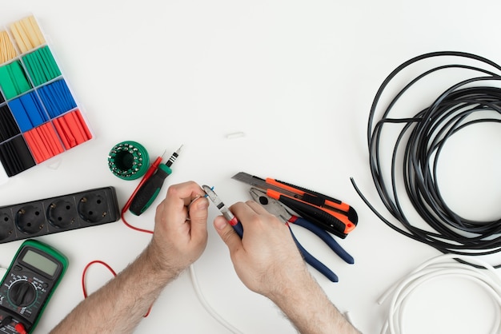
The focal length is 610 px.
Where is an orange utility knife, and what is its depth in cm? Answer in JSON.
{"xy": [307, 204], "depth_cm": 90.4}
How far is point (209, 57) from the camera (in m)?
0.930
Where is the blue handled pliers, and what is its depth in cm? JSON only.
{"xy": [306, 224], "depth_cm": 90.6}
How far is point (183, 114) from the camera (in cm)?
93.6
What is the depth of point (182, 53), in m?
0.933
